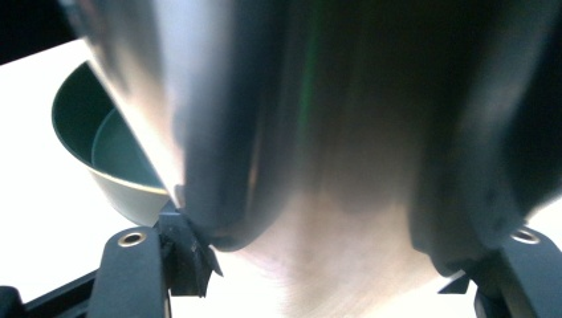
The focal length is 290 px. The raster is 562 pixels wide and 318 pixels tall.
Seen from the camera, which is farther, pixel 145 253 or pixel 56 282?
pixel 56 282

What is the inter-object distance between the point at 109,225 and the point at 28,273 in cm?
6.3

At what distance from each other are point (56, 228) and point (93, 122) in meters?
0.108

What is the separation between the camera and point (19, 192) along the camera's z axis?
11.08 inches

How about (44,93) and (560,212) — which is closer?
(560,212)

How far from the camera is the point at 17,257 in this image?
0.236m

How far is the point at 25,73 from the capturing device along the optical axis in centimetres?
43.0

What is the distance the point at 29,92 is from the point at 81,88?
0.652 ft

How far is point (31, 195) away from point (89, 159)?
0.069 m

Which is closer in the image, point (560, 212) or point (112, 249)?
point (112, 249)

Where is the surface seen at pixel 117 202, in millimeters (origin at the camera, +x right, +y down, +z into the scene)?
(-121, 32, 213)

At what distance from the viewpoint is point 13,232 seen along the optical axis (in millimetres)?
251

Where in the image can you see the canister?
(317, 119)

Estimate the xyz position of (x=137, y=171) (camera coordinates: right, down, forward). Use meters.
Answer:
(-0.143, 0.012, 0.288)

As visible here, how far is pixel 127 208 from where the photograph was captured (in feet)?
0.695

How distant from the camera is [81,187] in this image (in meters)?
0.288

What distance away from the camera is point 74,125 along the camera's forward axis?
0.860 ft

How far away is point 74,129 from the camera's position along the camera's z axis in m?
0.261
